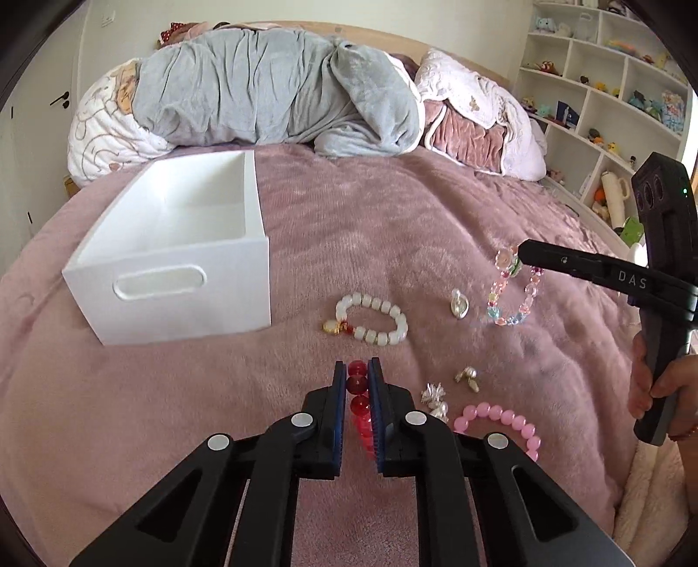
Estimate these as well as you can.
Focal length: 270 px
Operator: hey which is further back, the silver pendant at x=459, y=303 or the rolled grey blanket at x=279, y=87
Robot: rolled grey blanket
Operator: Find the depth of the spot at pixel x=275, y=118. I need it in cm. Just the number.
Robot: 60.5
Operator: Calculate the distance from the silver pendant at x=459, y=303 to the open white box at x=175, y=249. I need it in cm. Just the number.
Robot: 26.7
Operator: Depth reading at the open white box at x=175, y=249 in cm? Just the number.
Robot: 15.9
Operator: Between the spot at pixel x=337, y=402 and the small earring at x=468, y=377, which is at greater depth?
Robot: small earring at x=468, y=377
Operator: Which is the more faraway one, the spot at pixel x=357, y=126 or the spot at pixel x=458, y=404?
Robot: spot at pixel x=357, y=126
